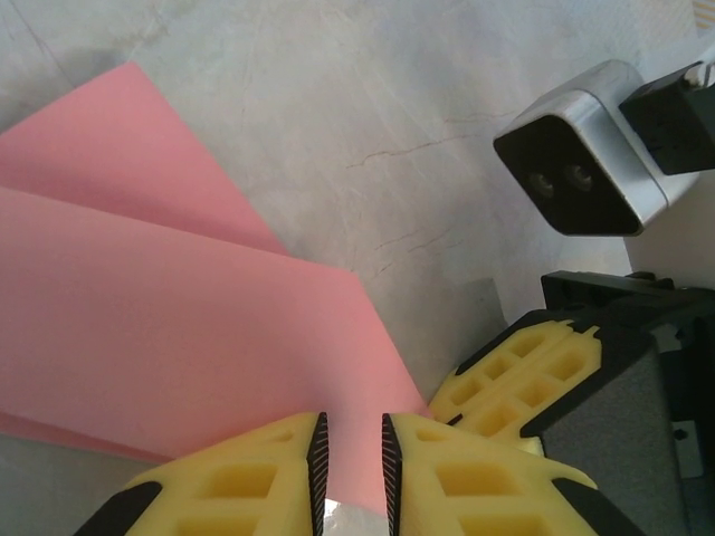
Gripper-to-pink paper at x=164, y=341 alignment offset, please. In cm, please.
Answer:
3.4 to the left and 2.6 up
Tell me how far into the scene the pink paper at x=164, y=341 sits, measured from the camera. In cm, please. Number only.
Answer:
7.8
